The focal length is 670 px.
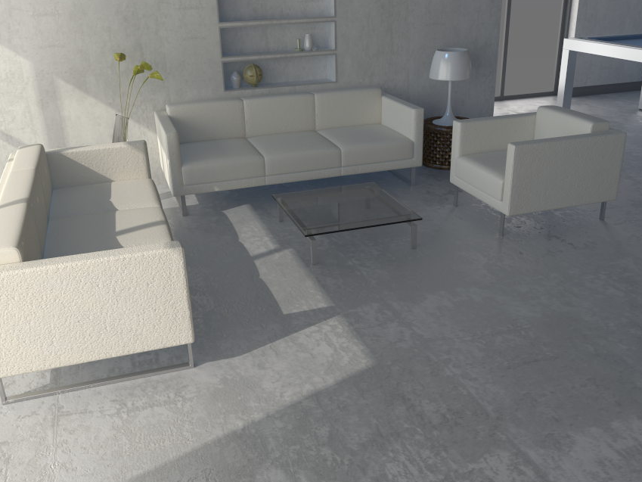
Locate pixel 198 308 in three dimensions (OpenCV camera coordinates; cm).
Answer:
(-63, 34, 342)

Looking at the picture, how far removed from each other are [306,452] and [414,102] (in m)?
4.04

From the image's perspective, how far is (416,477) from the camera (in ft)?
7.37

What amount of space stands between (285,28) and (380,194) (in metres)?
1.89

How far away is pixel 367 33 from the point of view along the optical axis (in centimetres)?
547

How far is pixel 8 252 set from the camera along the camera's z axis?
2.53 meters

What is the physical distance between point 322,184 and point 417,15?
64.1 inches

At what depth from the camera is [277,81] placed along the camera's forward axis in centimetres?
560

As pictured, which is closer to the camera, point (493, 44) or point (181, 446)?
point (181, 446)

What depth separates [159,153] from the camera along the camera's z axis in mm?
5294

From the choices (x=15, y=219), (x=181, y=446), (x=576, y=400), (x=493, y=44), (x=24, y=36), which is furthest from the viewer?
(x=493, y=44)

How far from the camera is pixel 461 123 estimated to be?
4489 mm

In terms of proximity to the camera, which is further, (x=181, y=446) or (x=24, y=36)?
(x=24, y=36)

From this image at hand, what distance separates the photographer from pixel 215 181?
4.64 m

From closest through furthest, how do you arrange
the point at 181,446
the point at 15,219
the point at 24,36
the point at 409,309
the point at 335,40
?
the point at 181,446, the point at 15,219, the point at 409,309, the point at 24,36, the point at 335,40

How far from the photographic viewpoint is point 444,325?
3.19 m

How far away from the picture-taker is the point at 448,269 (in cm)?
376

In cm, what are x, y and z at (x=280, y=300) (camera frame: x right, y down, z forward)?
(-21, 31, 348)

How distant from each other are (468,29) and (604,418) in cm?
406

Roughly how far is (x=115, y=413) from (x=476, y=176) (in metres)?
2.71

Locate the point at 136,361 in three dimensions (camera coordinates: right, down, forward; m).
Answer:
(-0.82, 0.53, 2.97)

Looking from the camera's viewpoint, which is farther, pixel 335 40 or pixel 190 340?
pixel 335 40

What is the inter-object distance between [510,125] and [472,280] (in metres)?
1.48
